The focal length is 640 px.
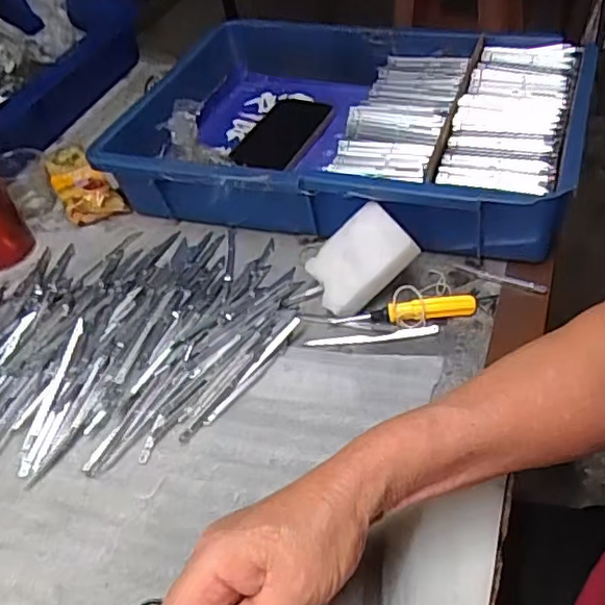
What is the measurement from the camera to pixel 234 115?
757 mm

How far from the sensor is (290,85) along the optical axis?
76.7cm

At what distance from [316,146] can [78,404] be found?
0.353 meters

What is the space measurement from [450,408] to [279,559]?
0.112m

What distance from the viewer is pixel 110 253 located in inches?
24.56

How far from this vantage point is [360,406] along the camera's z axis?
44.8 cm

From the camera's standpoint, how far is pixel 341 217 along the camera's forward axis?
1.801 feet

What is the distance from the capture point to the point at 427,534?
0.373 m

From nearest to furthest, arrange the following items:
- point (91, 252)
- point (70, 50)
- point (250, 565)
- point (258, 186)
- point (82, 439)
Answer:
1. point (250, 565)
2. point (82, 439)
3. point (258, 186)
4. point (91, 252)
5. point (70, 50)

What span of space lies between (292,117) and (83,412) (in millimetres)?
398

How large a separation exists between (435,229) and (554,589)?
0.301 metres

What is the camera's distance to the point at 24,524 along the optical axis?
17.37 inches

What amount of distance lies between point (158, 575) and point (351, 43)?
1.799 ft

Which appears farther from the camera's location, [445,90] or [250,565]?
[445,90]

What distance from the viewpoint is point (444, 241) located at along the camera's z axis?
538 millimetres

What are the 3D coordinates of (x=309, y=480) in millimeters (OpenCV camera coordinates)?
(5, 84, 304)

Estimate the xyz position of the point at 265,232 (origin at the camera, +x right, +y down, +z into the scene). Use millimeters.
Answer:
(-32, -64, 610)

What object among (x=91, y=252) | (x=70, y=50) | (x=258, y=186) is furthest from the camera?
(x=70, y=50)

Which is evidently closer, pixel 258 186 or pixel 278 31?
pixel 258 186

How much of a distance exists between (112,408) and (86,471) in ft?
0.147

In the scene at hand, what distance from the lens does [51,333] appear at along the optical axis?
524mm

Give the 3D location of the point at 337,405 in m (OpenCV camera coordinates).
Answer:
(0.026, 0.073, 0.456)

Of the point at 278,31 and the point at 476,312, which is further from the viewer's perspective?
the point at 278,31
